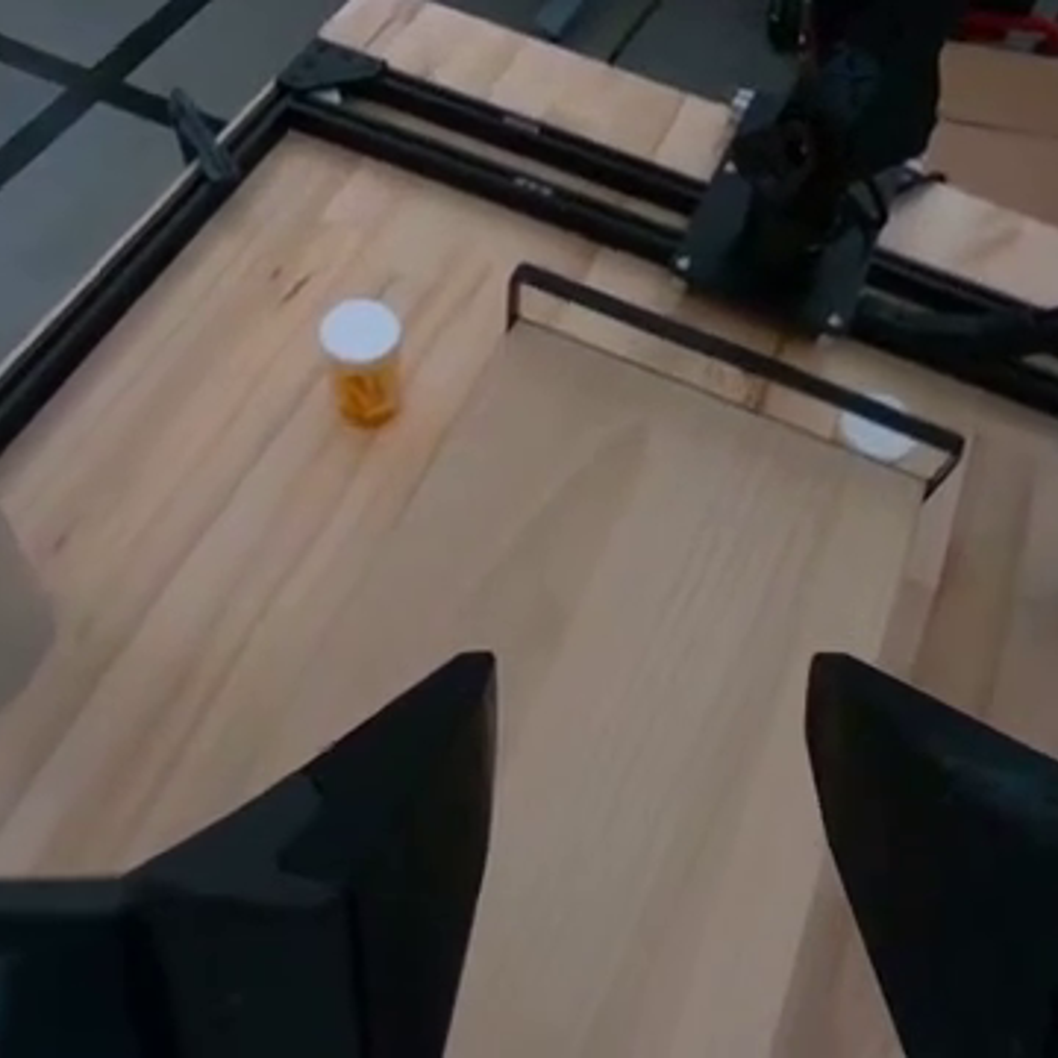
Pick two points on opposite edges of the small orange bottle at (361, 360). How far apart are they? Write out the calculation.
Real size ~ 7.2 cm
Edge pixels: (361, 301), (361, 424)
Size in pixels = 424 - 301 = 123 px
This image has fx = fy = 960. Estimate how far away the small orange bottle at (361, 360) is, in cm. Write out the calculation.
Depth = focal length * real size / size in pixels = 960 * 7.2 / 123 = 56.2 cm
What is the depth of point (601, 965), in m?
0.308
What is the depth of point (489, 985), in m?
0.301
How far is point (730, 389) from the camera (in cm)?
43.0
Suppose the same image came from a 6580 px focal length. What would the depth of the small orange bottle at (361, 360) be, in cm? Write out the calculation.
Depth = focal length * real size / size in pixels = 6580 * 7.2 / 123 = 385.2 cm
